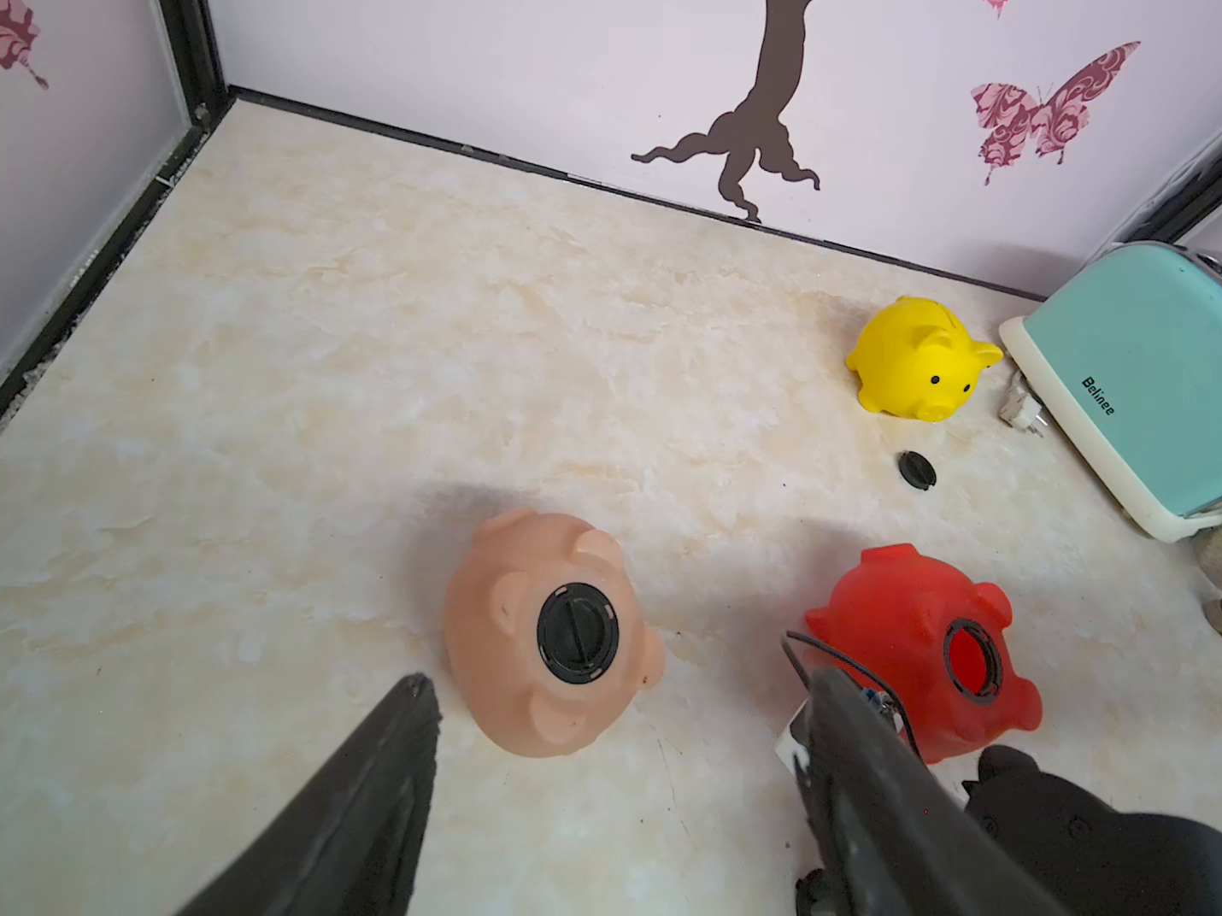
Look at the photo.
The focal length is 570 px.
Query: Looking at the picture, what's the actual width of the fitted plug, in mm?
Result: 43
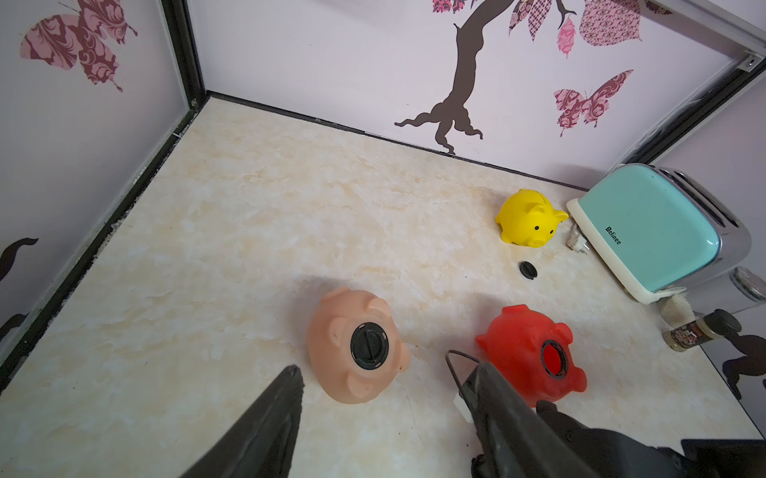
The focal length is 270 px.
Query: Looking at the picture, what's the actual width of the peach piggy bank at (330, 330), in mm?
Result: 99
